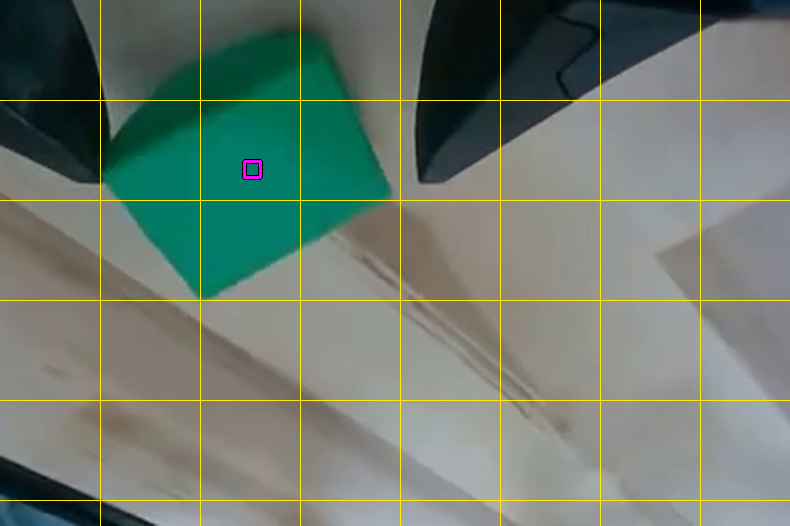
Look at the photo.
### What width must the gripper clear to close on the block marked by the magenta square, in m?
0.038 metres

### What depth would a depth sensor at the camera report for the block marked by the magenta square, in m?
0.103 metres

